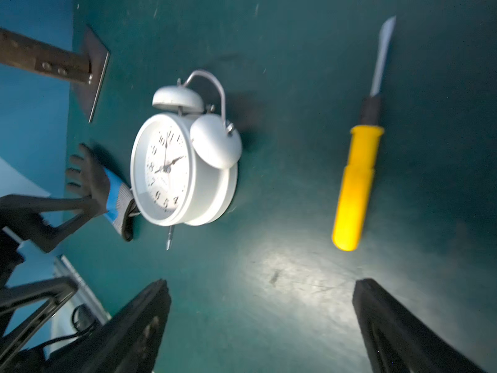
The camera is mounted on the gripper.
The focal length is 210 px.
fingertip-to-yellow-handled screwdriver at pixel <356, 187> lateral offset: Right: 6.8 cm.
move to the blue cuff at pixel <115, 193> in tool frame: Left: 23.5 cm, down: 8.7 cm, forward: 23.0 cm.
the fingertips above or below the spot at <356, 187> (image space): Below.
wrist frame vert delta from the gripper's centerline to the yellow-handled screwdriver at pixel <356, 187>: Up: 1.7 cm.
